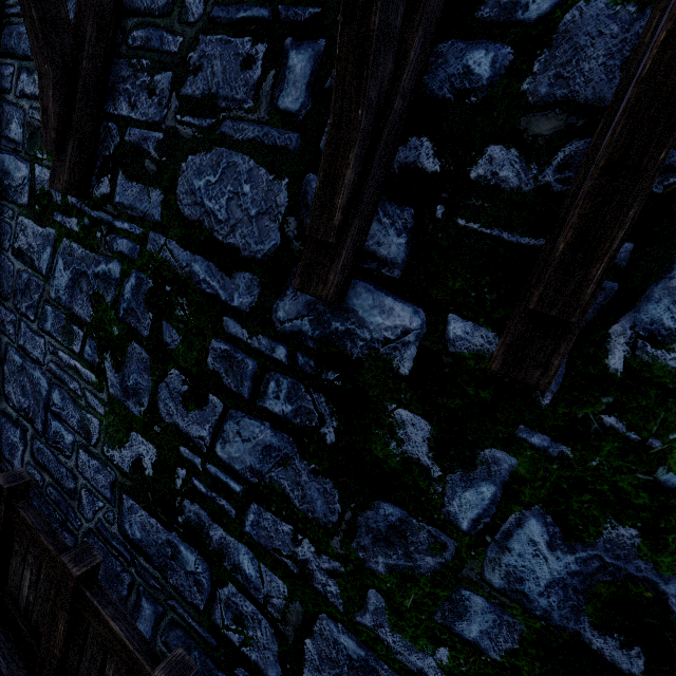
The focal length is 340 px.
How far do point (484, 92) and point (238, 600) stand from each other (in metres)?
2.83

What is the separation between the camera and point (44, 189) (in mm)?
2732

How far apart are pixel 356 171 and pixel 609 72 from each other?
900mm

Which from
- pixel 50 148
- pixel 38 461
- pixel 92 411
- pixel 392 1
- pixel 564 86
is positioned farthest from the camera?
pixel 38 461

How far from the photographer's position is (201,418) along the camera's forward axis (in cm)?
206

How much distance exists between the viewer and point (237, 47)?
5.98ft

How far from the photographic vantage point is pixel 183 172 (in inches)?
80.4

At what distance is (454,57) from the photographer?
1.35 metres

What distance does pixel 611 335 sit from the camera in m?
1.17

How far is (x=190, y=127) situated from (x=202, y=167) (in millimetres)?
265

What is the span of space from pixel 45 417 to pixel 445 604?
3304 millimetres

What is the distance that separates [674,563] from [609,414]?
1.68 feet

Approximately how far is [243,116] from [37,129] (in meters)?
2.19

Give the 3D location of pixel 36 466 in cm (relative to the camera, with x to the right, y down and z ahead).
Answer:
(-266, 113, 298)

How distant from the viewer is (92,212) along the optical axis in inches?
97.0

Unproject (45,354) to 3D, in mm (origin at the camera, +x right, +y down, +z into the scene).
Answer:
(-2447, 137, 2832)

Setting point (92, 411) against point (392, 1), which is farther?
point (92, 411)

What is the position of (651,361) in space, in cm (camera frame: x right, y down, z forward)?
(104, 8, 113)

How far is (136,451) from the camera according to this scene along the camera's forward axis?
2.35 meters

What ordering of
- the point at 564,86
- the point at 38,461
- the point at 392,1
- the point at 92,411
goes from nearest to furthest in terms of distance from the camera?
1. the point at 392,1
2. the point at 564,86
3. the point at 92,411
4. the point at 38,461

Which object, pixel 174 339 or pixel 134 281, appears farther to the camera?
pixel 134 281

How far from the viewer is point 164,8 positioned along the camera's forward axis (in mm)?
2053
